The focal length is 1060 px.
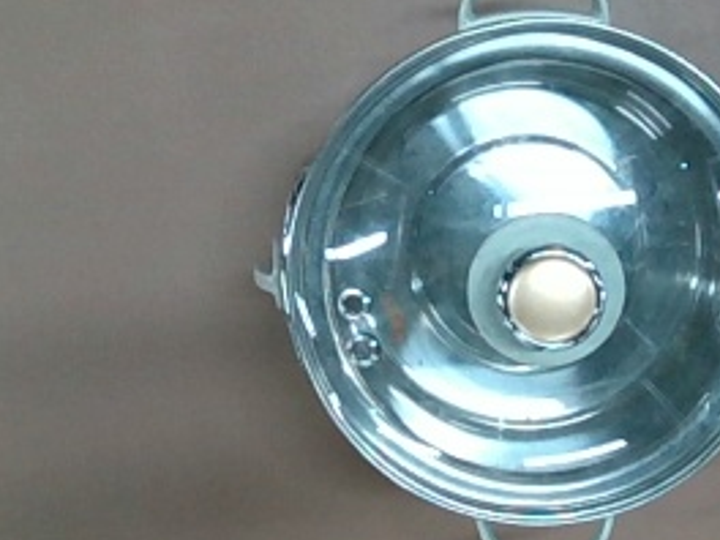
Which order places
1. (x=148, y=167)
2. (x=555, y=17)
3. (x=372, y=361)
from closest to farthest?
(x=555, y=17) → (x=372, y=361) → (x=148, y=167)

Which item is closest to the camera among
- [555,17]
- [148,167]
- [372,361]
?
[555,17]

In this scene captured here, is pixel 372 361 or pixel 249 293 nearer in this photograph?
pixel 372 361

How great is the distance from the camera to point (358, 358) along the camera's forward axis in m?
0.536

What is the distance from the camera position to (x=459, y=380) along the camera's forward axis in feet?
1.847

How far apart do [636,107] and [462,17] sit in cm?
11.8

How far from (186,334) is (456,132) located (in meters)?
0.206

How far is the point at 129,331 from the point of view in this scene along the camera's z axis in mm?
646

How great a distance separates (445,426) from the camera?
543 mm

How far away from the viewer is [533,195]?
1.860 feet

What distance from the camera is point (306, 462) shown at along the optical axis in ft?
2.118

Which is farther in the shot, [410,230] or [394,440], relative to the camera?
[410,230]

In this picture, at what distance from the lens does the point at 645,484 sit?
1.690 feet

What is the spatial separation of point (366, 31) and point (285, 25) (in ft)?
0.152

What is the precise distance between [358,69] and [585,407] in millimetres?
230

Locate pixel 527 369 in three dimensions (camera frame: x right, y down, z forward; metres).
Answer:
(0.090, 0.054, 0.560)

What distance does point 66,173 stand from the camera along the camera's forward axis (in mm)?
637

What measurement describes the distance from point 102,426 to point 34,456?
46 mm

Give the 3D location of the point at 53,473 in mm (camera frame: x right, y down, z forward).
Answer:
(-182, 123, 663)

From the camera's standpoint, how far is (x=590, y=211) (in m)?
0.556

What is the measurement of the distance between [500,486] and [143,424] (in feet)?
0.790

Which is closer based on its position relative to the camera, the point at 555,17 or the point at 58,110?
the point at 555,17

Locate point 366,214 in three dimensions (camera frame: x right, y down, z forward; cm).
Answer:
(0.5, -2.9, 55.4)
